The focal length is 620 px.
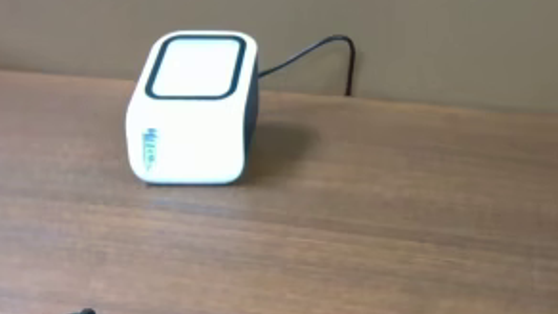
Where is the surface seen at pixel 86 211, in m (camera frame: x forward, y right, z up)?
(0.491, -0.135, -0.039)

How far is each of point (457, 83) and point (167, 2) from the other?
0.309 m

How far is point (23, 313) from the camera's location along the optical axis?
15.68 inches

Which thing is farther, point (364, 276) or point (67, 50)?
point (67, 50)

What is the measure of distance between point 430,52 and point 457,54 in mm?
27

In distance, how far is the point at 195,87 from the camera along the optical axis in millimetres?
509

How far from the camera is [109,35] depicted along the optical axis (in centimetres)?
70.6

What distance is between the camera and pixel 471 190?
471 millimetres

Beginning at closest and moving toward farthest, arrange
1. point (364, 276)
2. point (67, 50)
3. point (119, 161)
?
point (364, 276)
point (119, 161)
point (67, 50)

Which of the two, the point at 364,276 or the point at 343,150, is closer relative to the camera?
the point at 364,276

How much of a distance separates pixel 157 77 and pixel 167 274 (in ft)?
0.570

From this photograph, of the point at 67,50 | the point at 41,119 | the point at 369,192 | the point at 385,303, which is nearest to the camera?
the point at 385,303

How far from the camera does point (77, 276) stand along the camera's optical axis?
424 millimetres

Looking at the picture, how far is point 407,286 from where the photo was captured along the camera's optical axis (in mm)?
384

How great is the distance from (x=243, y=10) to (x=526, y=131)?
0.306 m

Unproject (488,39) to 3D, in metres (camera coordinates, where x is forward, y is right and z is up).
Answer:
(0.570, 0.202, 0.113)

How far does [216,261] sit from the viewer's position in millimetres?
424

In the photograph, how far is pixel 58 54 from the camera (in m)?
0.740

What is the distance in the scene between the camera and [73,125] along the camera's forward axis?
62.5cm

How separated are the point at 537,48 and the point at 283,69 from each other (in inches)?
10.26

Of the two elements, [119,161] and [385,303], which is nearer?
[385,303]

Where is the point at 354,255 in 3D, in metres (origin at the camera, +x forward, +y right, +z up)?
(0.416, 0.052, -0.065)

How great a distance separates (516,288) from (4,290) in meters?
0.314
